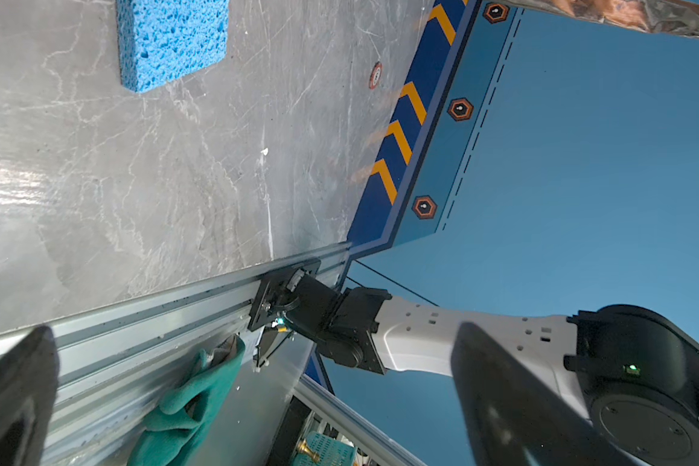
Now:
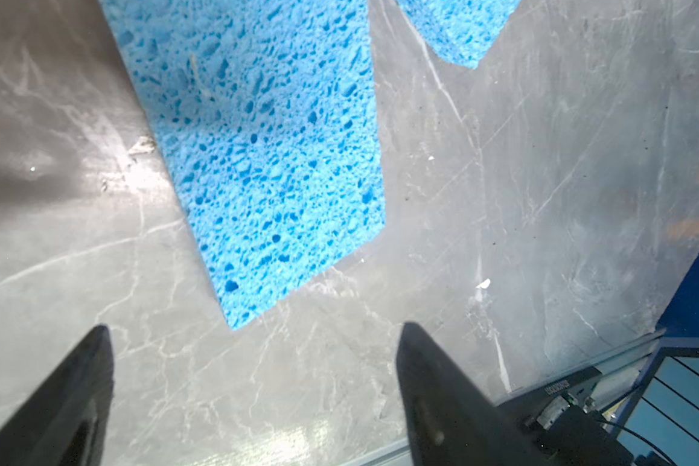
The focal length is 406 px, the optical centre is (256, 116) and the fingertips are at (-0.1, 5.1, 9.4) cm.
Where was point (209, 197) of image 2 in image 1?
out of view
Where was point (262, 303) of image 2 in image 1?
[158, 78]
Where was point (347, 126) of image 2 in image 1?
out of view
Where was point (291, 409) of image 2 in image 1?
[148, 212]
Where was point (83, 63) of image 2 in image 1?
out of view
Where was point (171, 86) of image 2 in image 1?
out of view
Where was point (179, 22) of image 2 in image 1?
out of view
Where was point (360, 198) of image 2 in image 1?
[216, 26]
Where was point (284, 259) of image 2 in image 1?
[173, 50]
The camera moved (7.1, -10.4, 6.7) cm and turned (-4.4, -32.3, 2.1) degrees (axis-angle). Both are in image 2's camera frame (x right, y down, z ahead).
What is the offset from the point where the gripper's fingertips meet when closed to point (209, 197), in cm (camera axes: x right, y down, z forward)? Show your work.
In image 1: out of view, so can't triangulate
Depth by eye ≈ 12.6 cm
Right of the camera = (x − centre x) × depth / focal length = (209 − 256) × 12.6 / 406 = -1.5 cm
Down from the camera = (y − centre y) × depth / focal length = (197 − 116) × 12.6 / 406 = 2.5 cm
Offset = (right, down, depth) − fingertips = (-1.5, 2.5, 12.6) − (-0.1, 5.1, 9.4) = (-1.4, -2.6, 3.2) cm
Between the fingers? no
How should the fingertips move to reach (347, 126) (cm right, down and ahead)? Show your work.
In image 1: out of view, so can't triangulate
Depth by eye ≈ 14.3 cm
Right of the camera = (x − centre x) × depth / focal length = (347 − 256) × 14.3 / 406 = 3.2 cm
Down from the camera = (y − centre y) × depth / focal length = (126 − 116) × 14.3 / 406 = 0.4 cm
Offset = (right, down, depth) − fingertips = (3.2, 0.4, 14.3) − (-0.1, 5.1, 9.4) = (3.3, -4.7, 4.9) cm
Between the fingers? no
